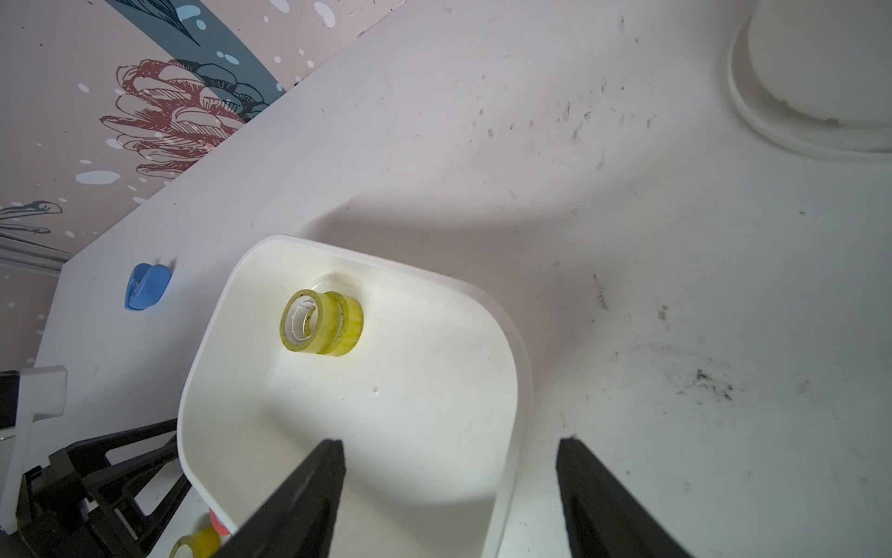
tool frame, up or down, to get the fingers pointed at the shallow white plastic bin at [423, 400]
Move the gripper down.
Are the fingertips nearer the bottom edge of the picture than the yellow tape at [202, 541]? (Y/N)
N.
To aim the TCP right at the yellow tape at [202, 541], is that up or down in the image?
Move the hand down.
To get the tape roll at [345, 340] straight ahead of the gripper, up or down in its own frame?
It's down in the gripper's frame.
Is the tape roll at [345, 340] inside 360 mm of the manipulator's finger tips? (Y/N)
Y
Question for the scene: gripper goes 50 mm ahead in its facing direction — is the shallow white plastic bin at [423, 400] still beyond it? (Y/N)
Y
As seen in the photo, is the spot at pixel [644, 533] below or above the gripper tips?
The spot at pixel [644, 533] appears below the gripper tips in the photo.
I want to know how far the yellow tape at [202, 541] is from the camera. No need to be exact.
261 mm or so.
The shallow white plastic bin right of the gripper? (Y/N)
N
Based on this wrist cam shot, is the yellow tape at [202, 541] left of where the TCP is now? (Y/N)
Y
